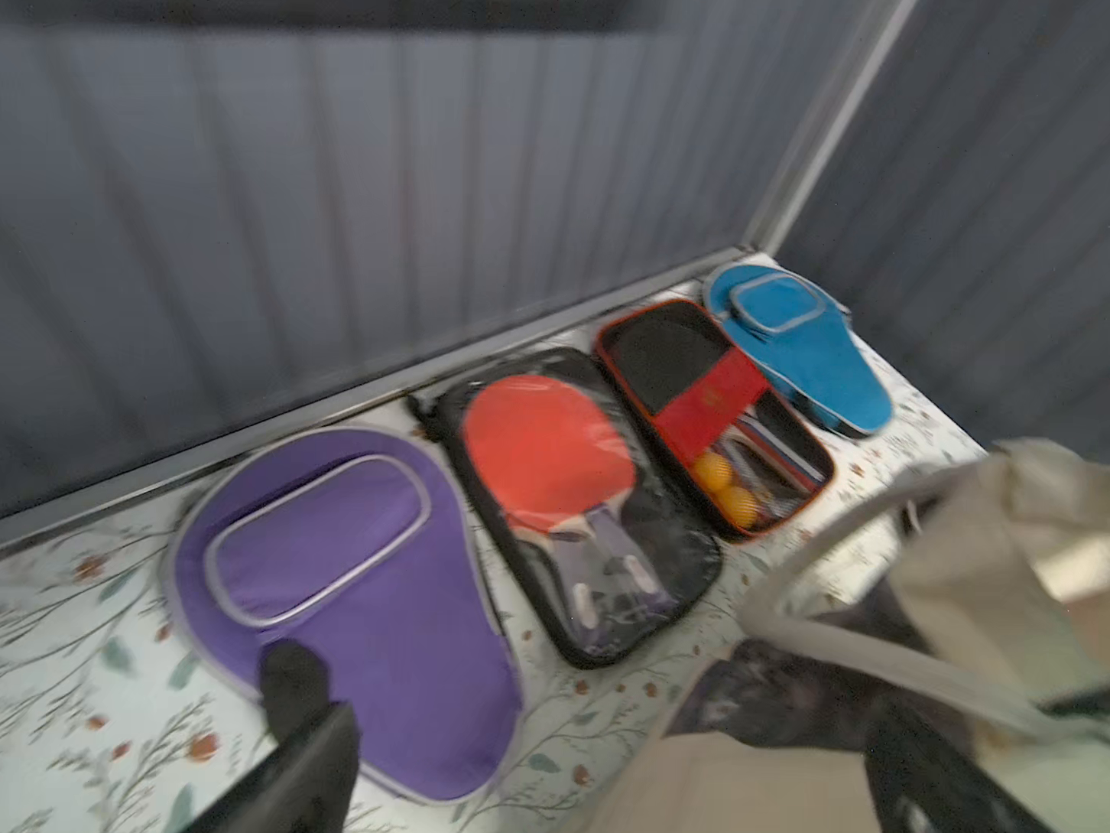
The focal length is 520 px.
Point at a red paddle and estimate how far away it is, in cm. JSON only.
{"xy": [550, 453], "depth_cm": 47.0}
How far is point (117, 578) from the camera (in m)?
0.356
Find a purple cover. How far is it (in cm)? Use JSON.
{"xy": [412, 648], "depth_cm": 36.8}
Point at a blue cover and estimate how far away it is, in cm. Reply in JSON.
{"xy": [779, 316], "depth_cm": 65.3}
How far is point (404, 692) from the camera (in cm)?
35.3
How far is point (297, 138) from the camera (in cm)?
32.4
